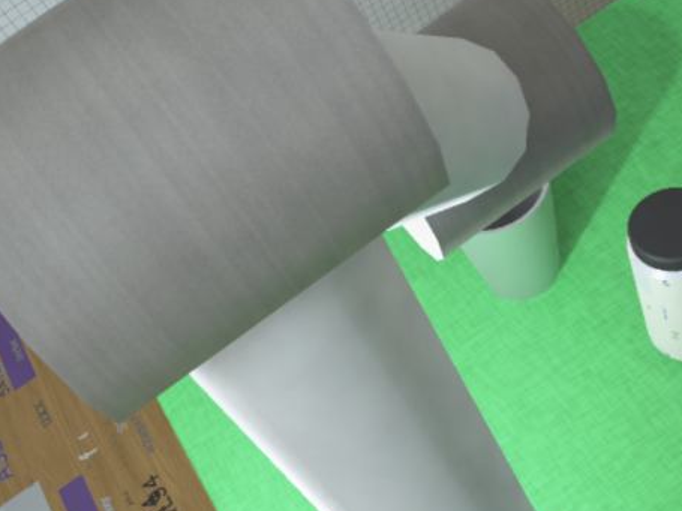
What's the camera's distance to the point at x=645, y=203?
Around 76 cm

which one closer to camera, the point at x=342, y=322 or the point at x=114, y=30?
The point at x=114, y=30

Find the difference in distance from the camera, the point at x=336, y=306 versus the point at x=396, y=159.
Around 4 cm

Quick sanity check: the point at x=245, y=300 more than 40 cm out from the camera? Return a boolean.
False

